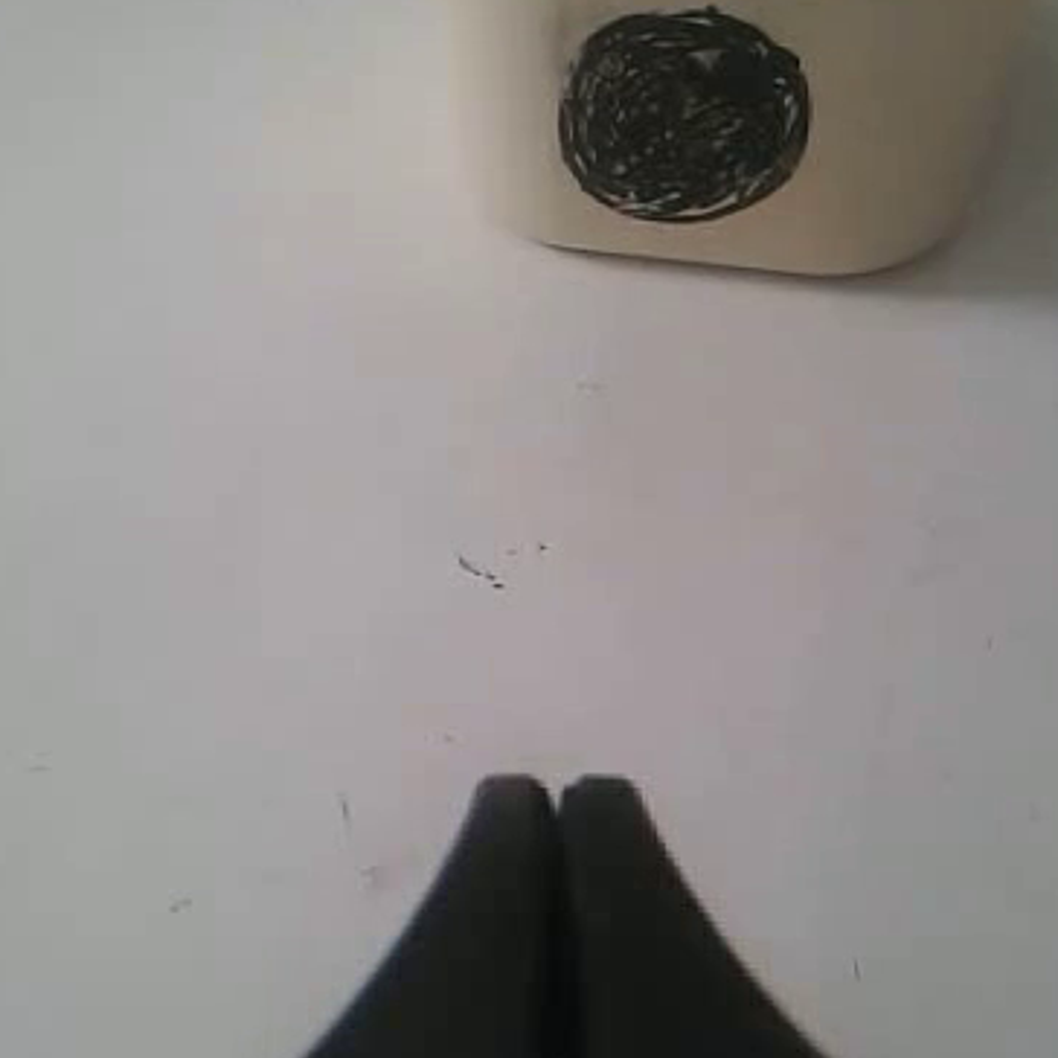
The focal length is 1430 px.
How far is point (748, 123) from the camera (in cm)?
38.0
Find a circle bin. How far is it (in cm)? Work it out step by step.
Location: (667, 100)
Opposite edges: (454, 71), (1007, 71)
Size in the image = 1007 − 454 = 553 px
Physical size ≈ 14.9 cm
Distance from the camera = focal length × physical size / size in the image = 1430 × 14.9 / 553 = 38.5 cm
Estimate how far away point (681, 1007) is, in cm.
8.1
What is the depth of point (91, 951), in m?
0.259
